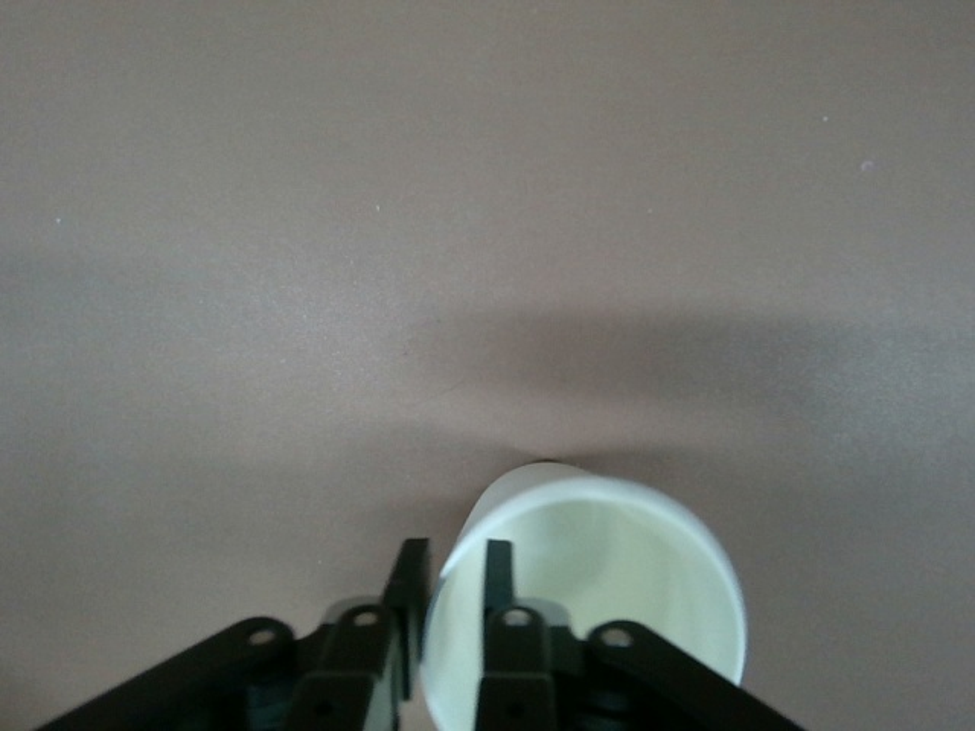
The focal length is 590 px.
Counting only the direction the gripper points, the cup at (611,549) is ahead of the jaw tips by 3.5 cm.
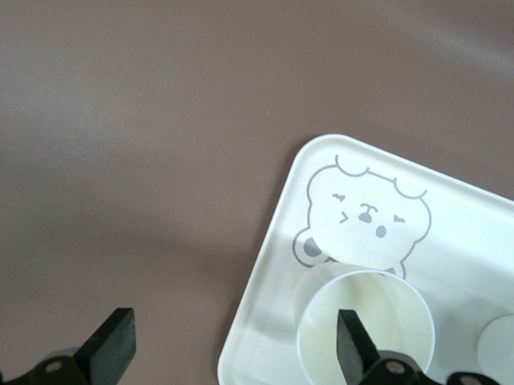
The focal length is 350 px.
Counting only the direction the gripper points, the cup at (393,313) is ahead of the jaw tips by 5.9 cm.
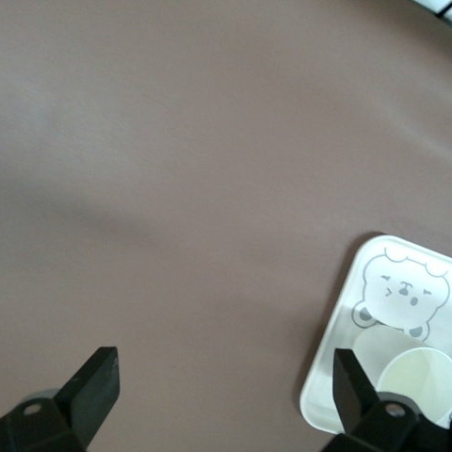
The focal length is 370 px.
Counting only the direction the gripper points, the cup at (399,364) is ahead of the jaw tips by 15.0 cm.
